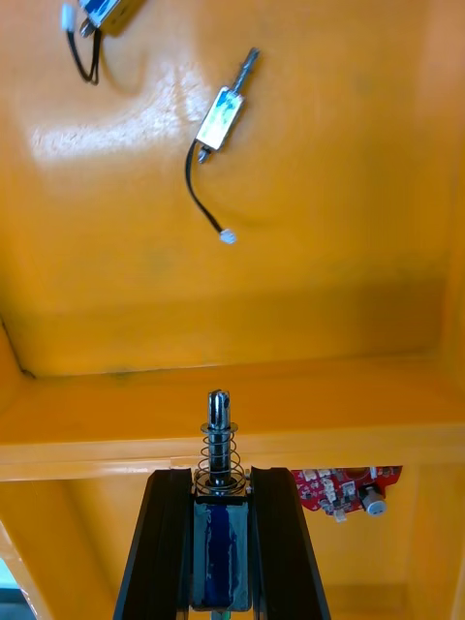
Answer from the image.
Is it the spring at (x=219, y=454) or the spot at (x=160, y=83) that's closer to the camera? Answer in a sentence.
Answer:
For the spring at (x=219, y=454) versus the spot at (x=160, y=83), closer to the camera is the spring at (x=219, y=454).
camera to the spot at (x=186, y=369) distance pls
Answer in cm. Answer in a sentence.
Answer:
Relative to the camera, the spot at (x=186, y=369) sits at a depth of 27.9 centimetres.
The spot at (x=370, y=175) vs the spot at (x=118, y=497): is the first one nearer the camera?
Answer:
Yes.
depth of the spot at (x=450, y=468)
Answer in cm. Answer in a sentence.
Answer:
Measured from the camera, the spot at (x=450, y=468) is 25.7 centimetres away.
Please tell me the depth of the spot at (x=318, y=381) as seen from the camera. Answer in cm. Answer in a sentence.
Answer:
The z-distance from the camera to the spot at (x=318, y=381) is 25.2 centimetres.
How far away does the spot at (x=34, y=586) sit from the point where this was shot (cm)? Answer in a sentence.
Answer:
The spot at (x=34, y=586) is at a depth of 29.4 centimetres.
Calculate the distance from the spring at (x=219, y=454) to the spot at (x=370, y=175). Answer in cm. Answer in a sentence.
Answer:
Between the spring at (x=219, y=454) and the spot at (x=370, y=175), the distance is 18.4 centimetres.
